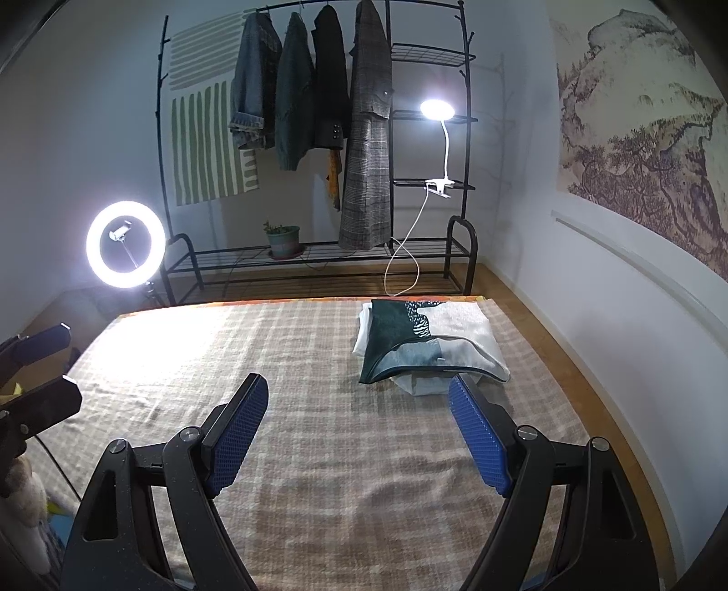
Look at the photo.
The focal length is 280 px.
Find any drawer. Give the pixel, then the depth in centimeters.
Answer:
drawer not found
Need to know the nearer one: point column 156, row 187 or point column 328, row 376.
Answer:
point column 328, row 376
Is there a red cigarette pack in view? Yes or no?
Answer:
no
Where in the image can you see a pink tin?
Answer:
not in this picture
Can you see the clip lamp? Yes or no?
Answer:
yes
